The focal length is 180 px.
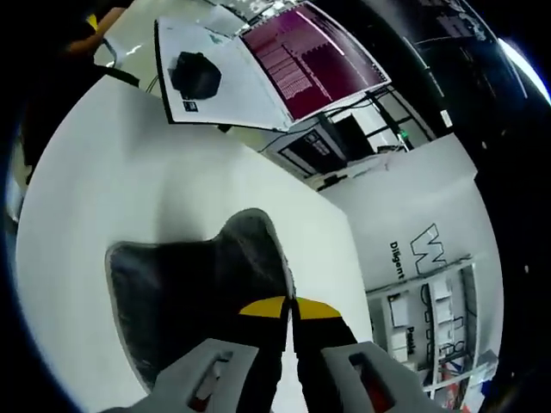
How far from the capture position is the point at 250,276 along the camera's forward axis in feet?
0.452

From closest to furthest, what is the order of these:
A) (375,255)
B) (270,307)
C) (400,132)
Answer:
1. (270,307)
2. (375,255)
3. (400,132)

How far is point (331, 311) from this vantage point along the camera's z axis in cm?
8.3

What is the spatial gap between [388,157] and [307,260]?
2.314 m

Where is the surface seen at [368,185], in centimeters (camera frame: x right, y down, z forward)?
(122.2, -43.4, 248.0)

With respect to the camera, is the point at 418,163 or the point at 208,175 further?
the point at 418,163

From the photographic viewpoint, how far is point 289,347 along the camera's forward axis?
0.997ft

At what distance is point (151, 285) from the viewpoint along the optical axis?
159 mm

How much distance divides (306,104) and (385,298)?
222.5 centimetres

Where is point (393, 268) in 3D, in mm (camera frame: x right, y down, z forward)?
(1502, 762, 2173)

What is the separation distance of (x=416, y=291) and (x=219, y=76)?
2.793 m

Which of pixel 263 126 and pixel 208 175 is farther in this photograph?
pixel 208 175

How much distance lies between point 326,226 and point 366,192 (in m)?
2.094

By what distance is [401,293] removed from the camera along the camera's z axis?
1801 millimetres

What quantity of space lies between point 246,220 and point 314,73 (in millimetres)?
334

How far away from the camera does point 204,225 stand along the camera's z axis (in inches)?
10.62

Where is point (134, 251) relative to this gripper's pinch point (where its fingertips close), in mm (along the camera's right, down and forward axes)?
(-189, -12, 28)

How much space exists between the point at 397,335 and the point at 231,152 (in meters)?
2.530

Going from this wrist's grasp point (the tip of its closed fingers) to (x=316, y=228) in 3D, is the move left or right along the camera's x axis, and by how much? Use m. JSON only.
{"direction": "right", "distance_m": 0.093}

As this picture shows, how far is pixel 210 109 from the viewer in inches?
7.13

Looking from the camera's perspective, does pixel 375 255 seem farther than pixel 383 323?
Yes

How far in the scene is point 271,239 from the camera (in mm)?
135

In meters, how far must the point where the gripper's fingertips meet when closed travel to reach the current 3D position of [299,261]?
0.337

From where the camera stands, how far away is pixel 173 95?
0.143 m

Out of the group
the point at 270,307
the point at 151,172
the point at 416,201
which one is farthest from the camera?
the point at 416,201

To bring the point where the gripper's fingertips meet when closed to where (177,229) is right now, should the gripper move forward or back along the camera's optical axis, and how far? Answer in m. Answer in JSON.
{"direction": "forward", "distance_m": 0.101}

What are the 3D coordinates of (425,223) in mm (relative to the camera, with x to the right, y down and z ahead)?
(1946, 119, 2001)
